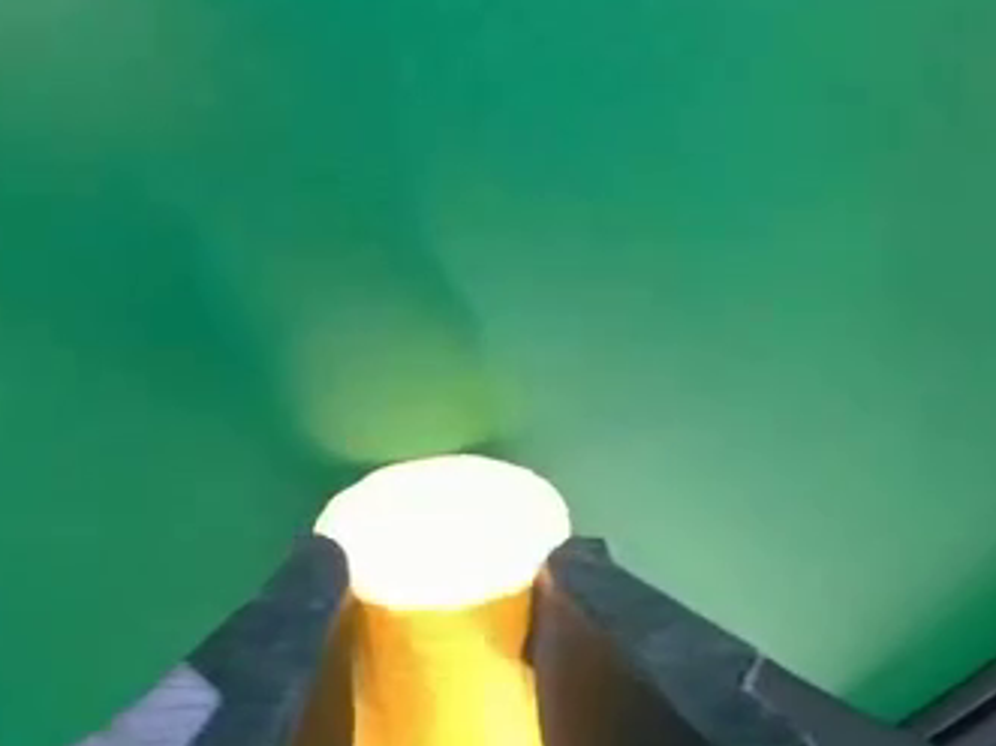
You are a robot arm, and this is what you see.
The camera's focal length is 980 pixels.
* **the yellow cylinder block near (437,678) separation from fingertips:** 0.011 m
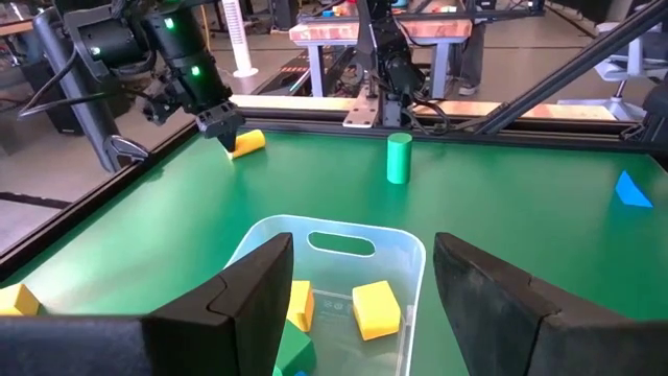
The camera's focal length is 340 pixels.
* **the blue block near (628,188) separation from fingertips:** 0.422 m
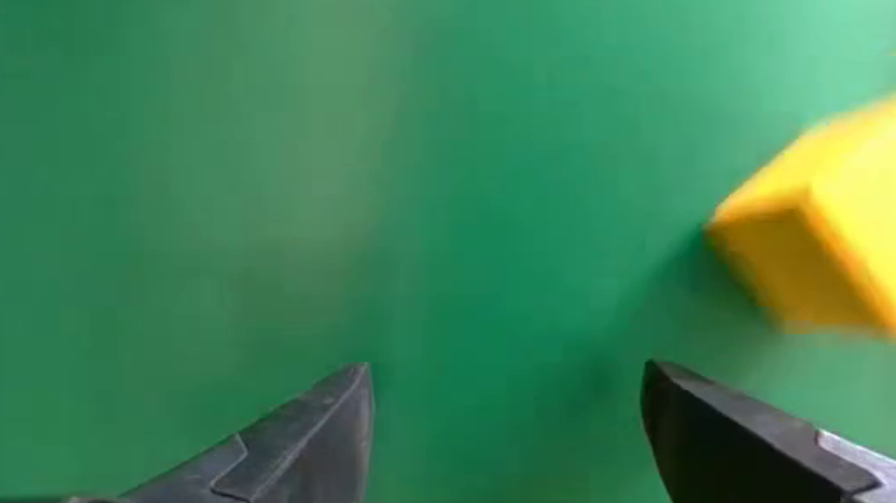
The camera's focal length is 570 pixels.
* **the yellow block near (863,214) separation from fingertips:** 0.063 m
